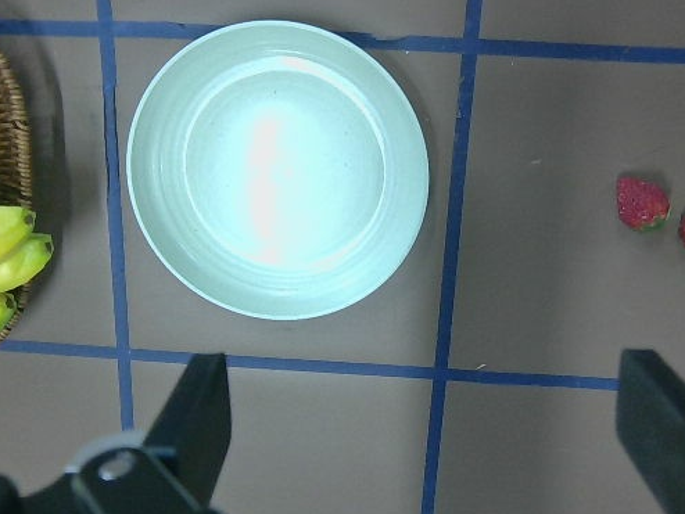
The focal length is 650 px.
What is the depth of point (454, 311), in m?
0.465
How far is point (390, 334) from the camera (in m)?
0.472
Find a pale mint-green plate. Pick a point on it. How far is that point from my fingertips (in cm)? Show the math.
Where the fingertips would meet: at (422, 364), depth ≈ 15.9 cm
Pale mint-green plate: at (279, 168), depth ≈ 43.3 cm
Ahead = object depth - fingertip depth = 43.3 - 15.9 = 27.4 cm
Right of the fingertips ≈ -7.6 cm
Down from the fingertips ≈ -6.5 cm
Total distance = sqrt(ahead^2 + right^2 + down^2) = sqrt(27.4^2 + (-7.6)^2 + (-6.5)^2) = 29.2 cm
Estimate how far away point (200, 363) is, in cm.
13.7
